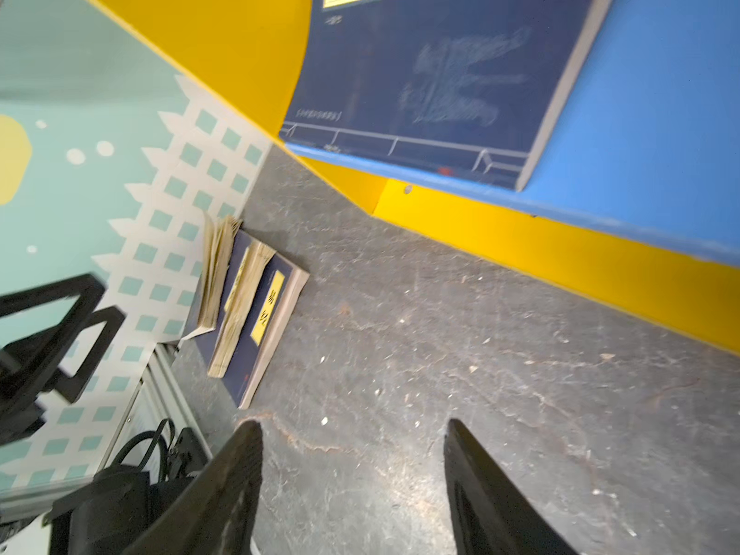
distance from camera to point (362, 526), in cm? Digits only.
28.5
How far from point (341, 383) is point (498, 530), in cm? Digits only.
28.2
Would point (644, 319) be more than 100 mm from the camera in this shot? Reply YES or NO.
YES
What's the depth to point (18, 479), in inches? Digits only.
19.9
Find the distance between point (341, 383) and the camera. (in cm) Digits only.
33.4
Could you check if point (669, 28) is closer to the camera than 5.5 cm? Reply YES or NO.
NO
